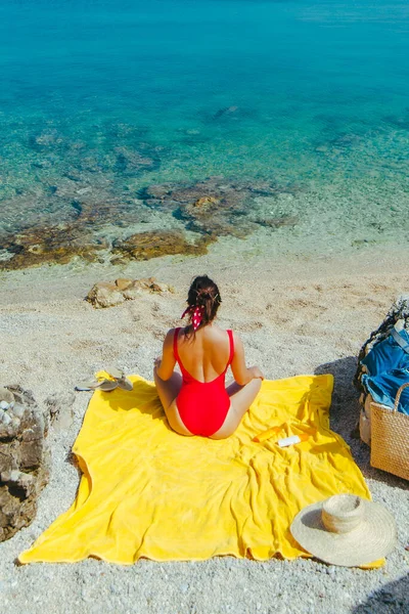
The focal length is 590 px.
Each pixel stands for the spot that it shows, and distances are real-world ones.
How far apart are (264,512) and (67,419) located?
2420mm

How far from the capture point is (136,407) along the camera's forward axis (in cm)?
634

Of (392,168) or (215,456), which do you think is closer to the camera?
(215,456)

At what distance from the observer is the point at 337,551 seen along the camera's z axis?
4430 mm

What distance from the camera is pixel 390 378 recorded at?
5.71 metres

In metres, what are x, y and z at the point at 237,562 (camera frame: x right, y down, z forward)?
(0.25, 1.93, 4.51)

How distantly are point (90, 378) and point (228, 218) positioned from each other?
7.77m

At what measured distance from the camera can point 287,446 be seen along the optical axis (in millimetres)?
5688

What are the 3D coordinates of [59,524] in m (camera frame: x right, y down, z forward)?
(-1.19, 1.79, 4.90)

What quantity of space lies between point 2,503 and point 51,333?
3935 mm

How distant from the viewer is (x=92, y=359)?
7570 mm

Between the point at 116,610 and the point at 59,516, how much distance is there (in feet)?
3.44

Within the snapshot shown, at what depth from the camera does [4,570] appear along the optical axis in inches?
180

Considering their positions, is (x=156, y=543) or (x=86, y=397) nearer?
(x=156, y=543)

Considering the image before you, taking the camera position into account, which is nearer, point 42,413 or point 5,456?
point 5,456

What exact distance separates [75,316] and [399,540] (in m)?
6.23

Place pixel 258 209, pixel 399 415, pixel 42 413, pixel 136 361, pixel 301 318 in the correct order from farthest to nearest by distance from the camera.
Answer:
pixel 258 209 > pixel 301 318 > pixel 136 361 > pixel 42 413 > pixel 399 415

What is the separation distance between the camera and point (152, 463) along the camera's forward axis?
5.55m

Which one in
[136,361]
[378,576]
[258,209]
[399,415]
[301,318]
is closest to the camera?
[378,576]

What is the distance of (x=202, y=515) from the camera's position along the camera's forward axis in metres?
4.95

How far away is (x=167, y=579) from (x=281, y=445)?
1759 millimetres

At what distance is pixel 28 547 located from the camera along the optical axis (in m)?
4.80

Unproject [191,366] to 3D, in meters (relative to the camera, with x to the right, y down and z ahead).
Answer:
(-0.12, 0.57, 5.69)
